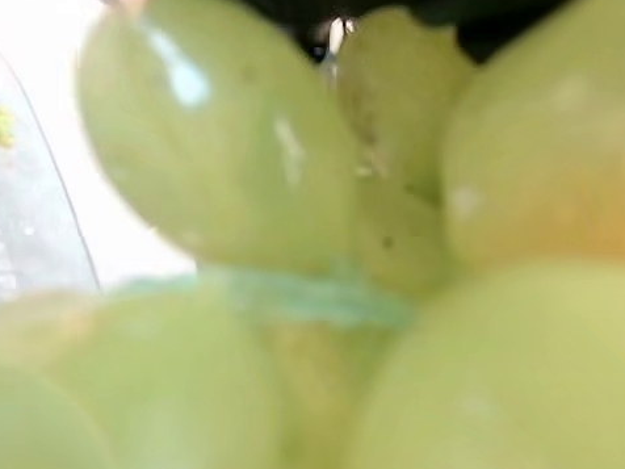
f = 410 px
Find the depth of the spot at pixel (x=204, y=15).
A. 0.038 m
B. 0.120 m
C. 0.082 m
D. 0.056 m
B

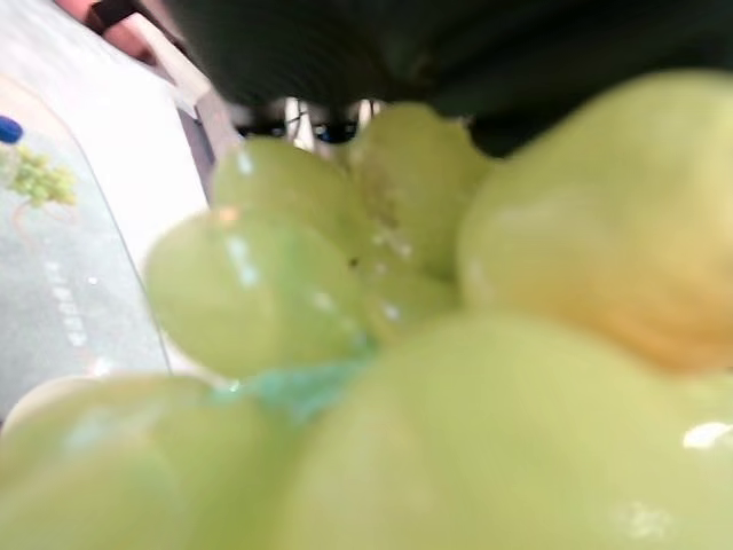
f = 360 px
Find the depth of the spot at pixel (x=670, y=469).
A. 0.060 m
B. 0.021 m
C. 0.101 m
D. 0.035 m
C

